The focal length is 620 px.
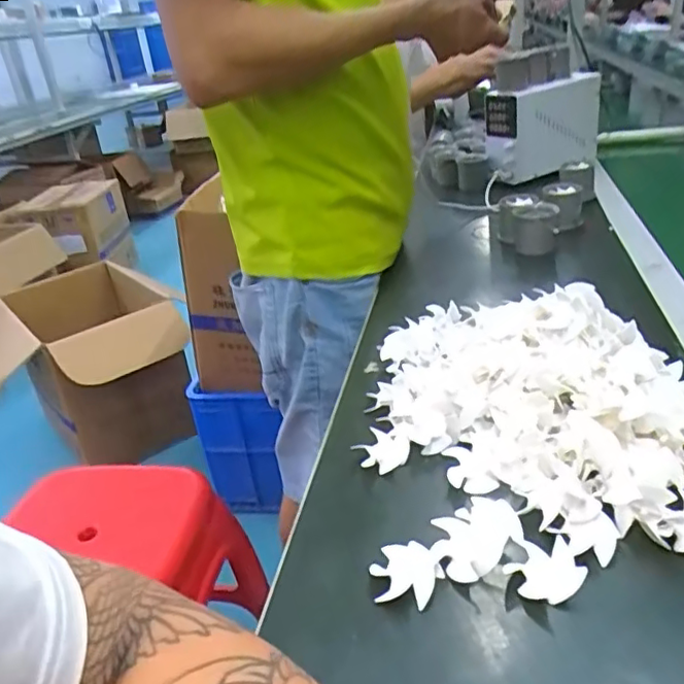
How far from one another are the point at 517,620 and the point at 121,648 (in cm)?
20.6

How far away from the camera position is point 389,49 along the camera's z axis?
2.118ft

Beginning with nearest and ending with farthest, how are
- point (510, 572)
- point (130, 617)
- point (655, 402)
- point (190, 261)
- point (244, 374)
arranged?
point (130, 617)
point (510, 572)
point (655, 402)
point (190, 261)
point (244, 374)

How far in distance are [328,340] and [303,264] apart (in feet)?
0.321

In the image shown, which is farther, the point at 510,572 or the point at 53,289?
the point at 53,289

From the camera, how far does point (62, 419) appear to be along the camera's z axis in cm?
158.0

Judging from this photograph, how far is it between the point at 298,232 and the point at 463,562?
1.377 ft

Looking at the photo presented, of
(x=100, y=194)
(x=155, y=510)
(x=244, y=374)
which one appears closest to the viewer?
(x=155, y=510)

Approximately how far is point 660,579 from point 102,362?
52.31 inches

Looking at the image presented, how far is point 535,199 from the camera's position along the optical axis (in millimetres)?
822

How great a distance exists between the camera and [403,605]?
35.3 centimetres

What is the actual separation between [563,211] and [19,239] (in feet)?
6.351

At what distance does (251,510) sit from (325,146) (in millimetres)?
1036

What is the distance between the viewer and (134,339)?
1445 millimetres

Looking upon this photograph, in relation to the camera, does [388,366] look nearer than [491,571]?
No

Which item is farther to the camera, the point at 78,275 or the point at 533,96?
the point at 78,275

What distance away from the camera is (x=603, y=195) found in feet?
3.030

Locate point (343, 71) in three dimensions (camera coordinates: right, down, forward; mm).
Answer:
(2, -271, 619)

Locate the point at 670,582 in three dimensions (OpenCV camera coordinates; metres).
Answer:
(0.181, 0.133, 0.342)

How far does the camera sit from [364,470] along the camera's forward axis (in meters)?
0.459

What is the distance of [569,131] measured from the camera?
3.296 feet

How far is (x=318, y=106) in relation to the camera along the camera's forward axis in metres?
0.635

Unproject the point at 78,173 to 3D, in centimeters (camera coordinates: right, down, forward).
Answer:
(-101.1, -64.7, 237.6)
